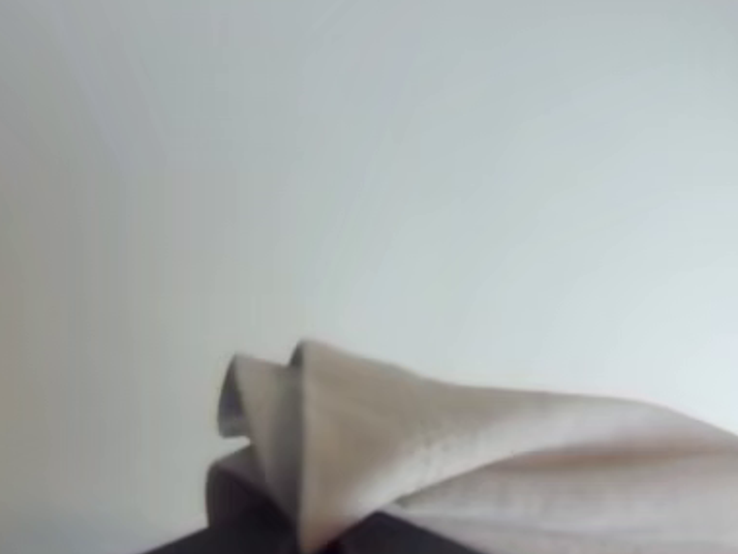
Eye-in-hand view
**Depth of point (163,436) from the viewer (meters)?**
~0.612 m.

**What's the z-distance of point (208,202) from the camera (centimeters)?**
~62.3 cm.

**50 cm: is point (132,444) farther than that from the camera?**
Yes.

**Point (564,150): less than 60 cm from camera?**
No.

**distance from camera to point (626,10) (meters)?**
~0.749 m.

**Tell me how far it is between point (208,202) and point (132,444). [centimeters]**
~24.6 cm.

